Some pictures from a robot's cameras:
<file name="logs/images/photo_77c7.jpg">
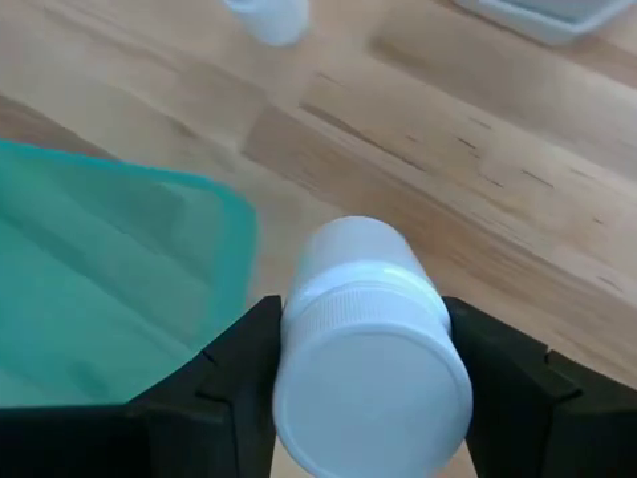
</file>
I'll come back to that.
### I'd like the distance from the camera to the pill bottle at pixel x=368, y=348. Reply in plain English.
6.8 centimeters or so.

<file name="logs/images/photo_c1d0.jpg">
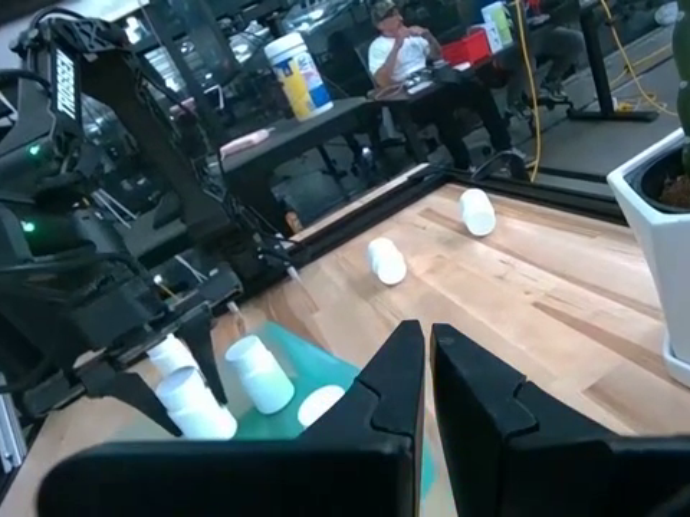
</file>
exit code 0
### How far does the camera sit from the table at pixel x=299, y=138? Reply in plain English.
It's about 123.6 centimeters away.

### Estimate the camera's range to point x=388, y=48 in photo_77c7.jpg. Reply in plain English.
The camera is 25.2 centimeters from point x=388, y=48 in photo_77c7.jpg.

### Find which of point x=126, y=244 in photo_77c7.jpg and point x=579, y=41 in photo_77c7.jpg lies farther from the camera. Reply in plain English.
Point x=126, y=244 in photo_77c7.jpg is more distant.

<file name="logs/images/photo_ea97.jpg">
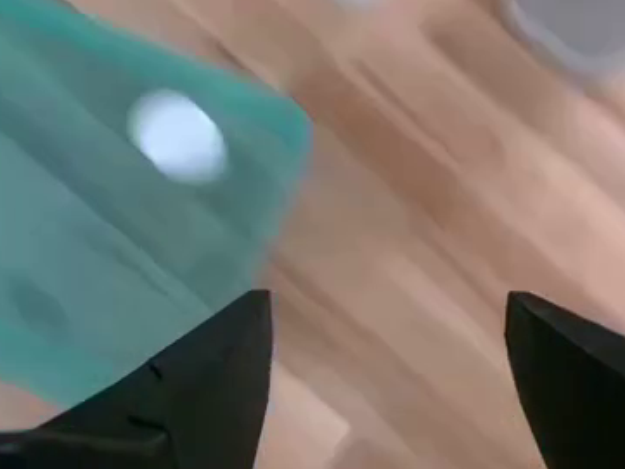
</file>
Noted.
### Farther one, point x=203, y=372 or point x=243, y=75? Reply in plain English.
The farther one is point x=243, y=75.

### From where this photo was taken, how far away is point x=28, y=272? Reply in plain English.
Roughly 34.2 centimeters from the viewpoint.

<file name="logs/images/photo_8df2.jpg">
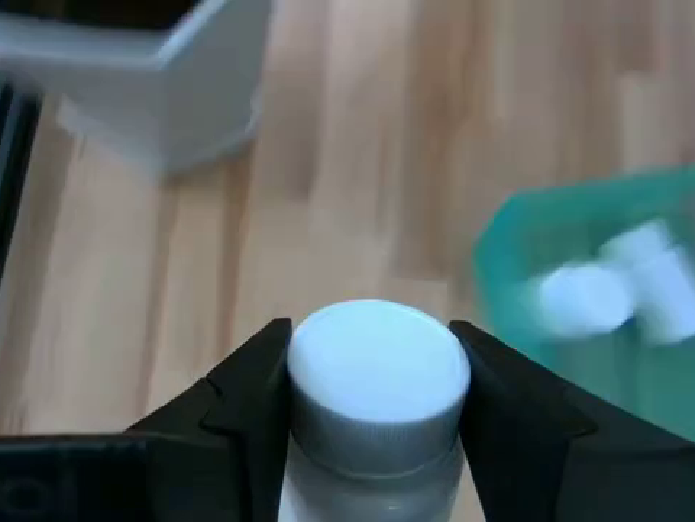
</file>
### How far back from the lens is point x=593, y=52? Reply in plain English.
Roughly 35.3 centimeters.

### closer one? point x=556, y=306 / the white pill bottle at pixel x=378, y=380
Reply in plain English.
The white pill bottle at pixel x=378, y=380, I think.

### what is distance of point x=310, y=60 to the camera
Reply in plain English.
Maybe 32.4 centimeters.

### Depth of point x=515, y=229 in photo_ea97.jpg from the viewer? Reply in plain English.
Around 35.8 centimeters.

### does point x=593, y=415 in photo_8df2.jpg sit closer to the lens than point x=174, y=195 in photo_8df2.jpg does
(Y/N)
Y

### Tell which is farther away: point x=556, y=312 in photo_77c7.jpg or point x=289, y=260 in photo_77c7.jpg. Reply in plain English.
Point x=289, y=260 in photo_77c7.jpg, by depth.

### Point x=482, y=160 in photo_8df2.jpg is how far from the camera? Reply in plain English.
I'd say 32.5 centimeters.

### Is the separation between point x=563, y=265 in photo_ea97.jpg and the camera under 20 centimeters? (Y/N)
N

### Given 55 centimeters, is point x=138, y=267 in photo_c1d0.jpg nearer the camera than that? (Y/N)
Y

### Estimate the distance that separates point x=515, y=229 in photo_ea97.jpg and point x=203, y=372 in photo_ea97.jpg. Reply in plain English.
The distance is about 32.2 centimeters.

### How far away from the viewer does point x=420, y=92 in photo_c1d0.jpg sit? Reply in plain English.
245.4 centimeters.

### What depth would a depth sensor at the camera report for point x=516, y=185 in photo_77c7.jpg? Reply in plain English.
Somewhere near 23.6 centimeters.

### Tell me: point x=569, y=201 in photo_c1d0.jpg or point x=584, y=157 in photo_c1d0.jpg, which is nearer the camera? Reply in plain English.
It looks like point x=569, y=201 in photo_c1d0.jpg is nearer.

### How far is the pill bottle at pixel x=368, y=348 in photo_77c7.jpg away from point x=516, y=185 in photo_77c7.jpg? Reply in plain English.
Roughly 20.3 centimeters in a straight line.

